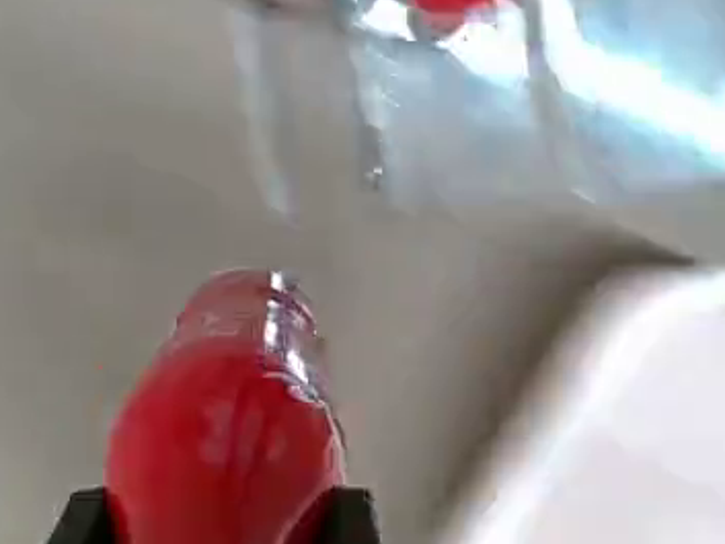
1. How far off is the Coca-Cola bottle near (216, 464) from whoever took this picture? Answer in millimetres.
About 138 mm.
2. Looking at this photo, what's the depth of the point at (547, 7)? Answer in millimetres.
About 482 mm.
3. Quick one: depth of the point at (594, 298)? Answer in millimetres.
About 520 mm.
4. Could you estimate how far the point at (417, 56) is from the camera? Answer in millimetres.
About 493 mm.
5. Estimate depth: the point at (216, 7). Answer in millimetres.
About 496 mm.
